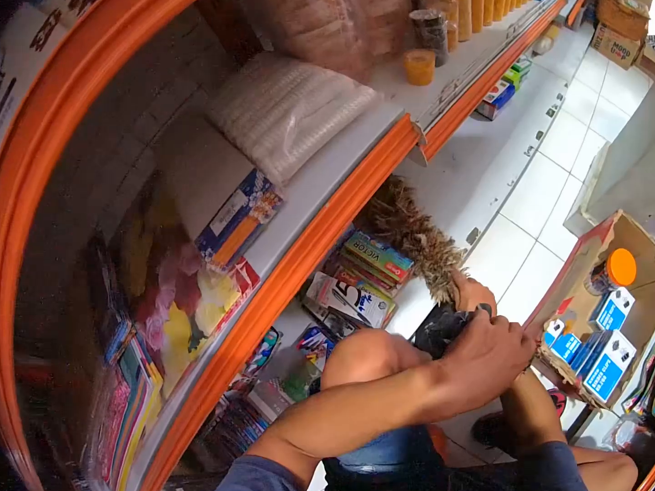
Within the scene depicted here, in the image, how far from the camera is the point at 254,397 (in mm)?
578

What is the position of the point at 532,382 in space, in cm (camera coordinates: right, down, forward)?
(29.2, 21.0, 29.6)

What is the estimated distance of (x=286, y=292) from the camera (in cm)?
27.2

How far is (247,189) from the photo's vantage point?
0.825 ft

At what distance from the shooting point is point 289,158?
0.806 ft

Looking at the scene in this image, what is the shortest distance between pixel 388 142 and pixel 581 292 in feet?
2.34

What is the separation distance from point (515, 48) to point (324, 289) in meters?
0.64

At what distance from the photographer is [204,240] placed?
0.826 feet

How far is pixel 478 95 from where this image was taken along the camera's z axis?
334 mm

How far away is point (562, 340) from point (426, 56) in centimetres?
71.8

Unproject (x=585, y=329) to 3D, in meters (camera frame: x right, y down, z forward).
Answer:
(0.712, 0.252, 0.512)

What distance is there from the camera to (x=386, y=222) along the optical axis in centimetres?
62.7

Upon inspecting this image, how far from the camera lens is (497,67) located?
0.33 metres

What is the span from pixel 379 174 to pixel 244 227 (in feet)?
0.47

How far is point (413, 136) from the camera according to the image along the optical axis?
0.28m

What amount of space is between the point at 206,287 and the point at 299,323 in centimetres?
42.4

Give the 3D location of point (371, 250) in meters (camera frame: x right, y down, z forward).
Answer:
(0.095, 0.012, 0.602)
